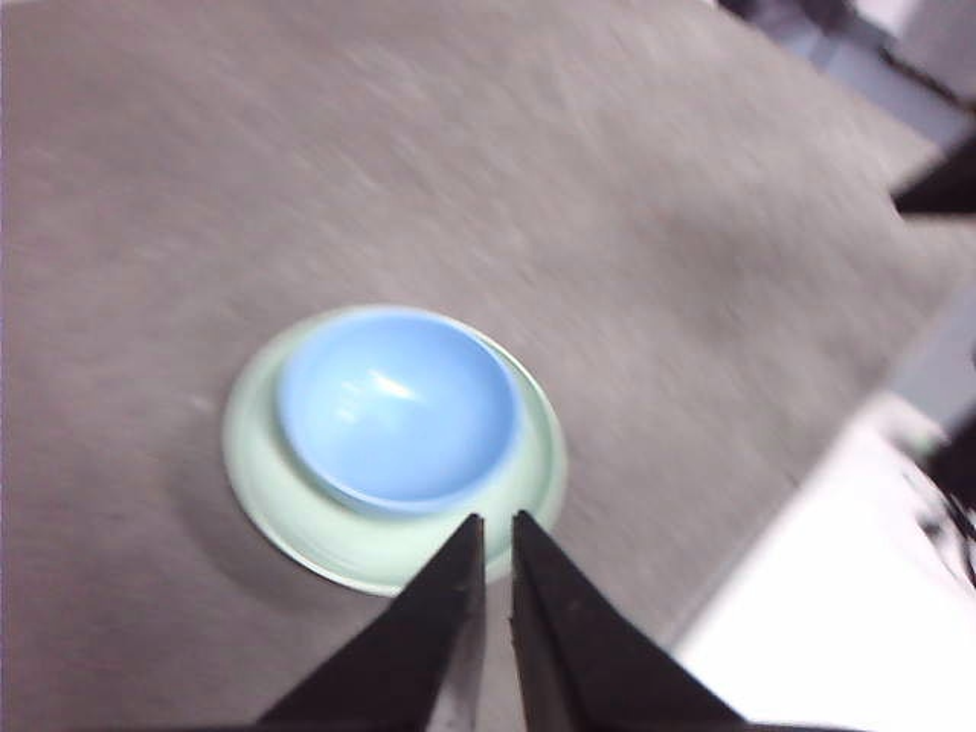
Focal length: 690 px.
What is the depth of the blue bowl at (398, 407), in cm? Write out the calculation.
Actual span: about 13.5 cm
Opposite edges: (328, 324), (470, 494)
Span in pixels = sqrt((470 - 328)^2 + (494 - 324)^2) = 222 px
Depth = focal length * actual span / span in pixels = 690 * 13.5 / 222 = 42.0 cm
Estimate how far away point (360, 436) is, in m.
0.433
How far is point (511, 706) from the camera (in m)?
0.366
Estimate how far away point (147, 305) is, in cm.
47.1
